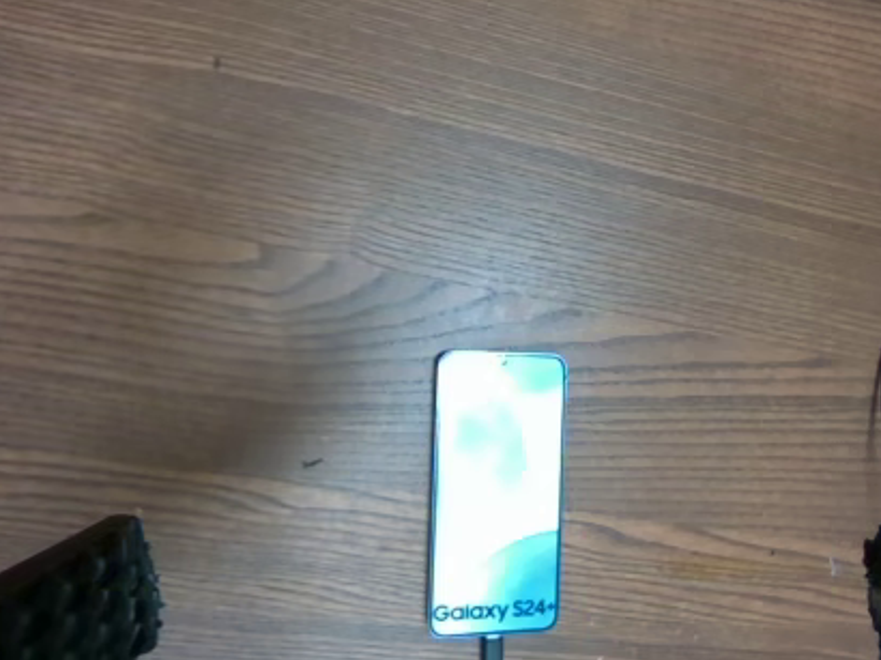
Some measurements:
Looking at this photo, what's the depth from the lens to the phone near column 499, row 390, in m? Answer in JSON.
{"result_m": 0.392}

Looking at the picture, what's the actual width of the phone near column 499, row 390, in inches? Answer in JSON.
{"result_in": 2.9}

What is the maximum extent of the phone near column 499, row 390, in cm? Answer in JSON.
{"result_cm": 15.5}

